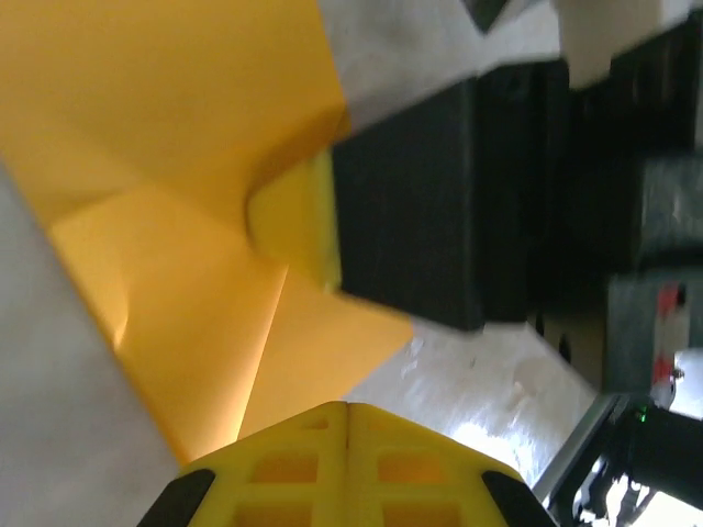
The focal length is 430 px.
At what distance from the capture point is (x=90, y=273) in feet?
0.349

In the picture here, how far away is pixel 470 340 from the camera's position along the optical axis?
0.678 ft

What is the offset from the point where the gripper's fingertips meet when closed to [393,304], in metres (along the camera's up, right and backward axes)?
(0.025, 0.011, -0.009)

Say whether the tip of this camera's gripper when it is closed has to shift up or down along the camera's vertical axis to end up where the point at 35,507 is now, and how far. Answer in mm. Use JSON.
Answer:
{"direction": "down", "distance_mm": 24}

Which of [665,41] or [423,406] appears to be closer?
[665,41]

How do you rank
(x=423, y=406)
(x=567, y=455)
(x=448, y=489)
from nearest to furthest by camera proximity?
(x=448, y=489) < (x=423, y=406) < (x=567, y=455)

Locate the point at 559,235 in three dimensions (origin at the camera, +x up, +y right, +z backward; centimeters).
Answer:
(0.7, 4.9, -9.8)

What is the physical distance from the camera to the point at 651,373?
78 millimetres

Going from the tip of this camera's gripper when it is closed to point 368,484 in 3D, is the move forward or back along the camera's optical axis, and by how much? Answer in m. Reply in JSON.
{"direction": "back", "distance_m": 0.032}

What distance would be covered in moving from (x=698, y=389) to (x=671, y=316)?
52.6 cm

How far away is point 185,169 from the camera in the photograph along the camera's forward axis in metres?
0.118

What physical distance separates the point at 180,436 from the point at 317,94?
0.372ft

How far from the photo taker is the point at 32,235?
0.098 m

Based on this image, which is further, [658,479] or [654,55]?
[658,479]

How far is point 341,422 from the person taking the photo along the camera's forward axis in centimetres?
8.1

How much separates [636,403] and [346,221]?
34.3 cm

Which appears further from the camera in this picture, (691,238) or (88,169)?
(88,169)

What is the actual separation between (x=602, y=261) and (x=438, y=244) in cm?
3.2

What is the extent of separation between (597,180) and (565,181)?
1.3cm

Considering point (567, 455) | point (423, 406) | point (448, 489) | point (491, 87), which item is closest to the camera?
point (448, 489)

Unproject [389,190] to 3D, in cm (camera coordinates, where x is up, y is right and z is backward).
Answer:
(1.7, 1.0, -9.8)

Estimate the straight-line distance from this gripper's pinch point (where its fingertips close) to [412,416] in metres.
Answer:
0.102

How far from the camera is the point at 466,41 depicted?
183 mm

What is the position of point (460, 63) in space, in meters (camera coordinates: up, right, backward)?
(0.087, 0.049, -0.182)

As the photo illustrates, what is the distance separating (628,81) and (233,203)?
0.099 meters

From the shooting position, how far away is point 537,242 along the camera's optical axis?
0.332 ft

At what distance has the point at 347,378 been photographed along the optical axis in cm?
16.2
